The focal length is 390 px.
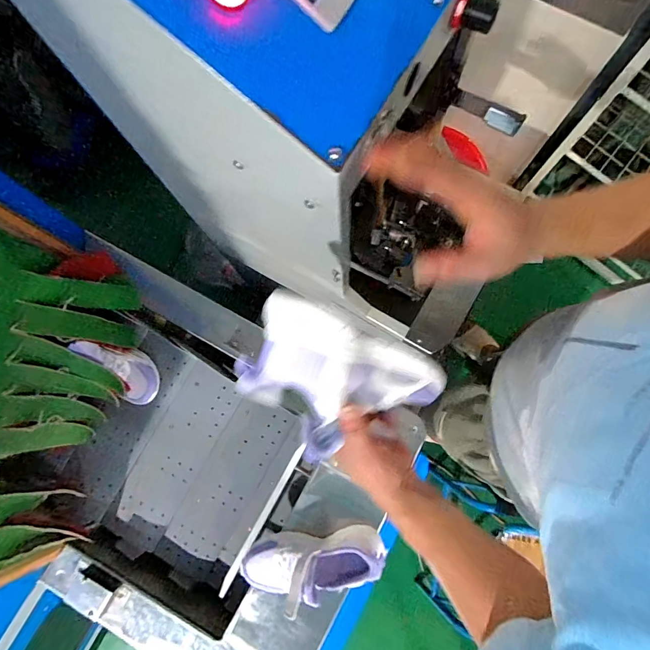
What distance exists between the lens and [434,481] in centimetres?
135.3

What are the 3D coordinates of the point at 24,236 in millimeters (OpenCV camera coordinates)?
(-486, -142, 666)

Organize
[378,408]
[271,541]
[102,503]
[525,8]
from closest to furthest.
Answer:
[378,408]
[271,541]
[102,503]
[525,8]

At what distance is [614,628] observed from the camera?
17.4 centimetres

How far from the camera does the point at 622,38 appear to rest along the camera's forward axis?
835 mm

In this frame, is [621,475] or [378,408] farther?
[378,408]

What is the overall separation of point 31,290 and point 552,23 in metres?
1.220

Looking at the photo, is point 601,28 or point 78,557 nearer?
point 78,557

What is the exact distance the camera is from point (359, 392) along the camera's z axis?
41.7 centimetres

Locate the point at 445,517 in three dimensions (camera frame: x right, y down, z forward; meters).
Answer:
(0.131, 0.208, 0.410)

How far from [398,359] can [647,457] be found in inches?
9.88

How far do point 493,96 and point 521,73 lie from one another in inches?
4.17

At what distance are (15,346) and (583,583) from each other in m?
0.774

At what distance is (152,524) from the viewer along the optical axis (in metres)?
0.791

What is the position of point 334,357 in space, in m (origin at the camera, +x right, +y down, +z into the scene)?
(0.011, 0.034, 0.396)

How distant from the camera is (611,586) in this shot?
0.603 ft

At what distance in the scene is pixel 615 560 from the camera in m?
0.188

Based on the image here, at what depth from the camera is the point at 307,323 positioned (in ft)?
1.267

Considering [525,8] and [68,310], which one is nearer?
[68,310]

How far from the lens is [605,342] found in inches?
10.95

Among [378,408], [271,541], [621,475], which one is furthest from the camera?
[271,541]

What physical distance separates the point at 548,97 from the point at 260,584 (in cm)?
136.1

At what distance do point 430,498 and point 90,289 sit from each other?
0.688m
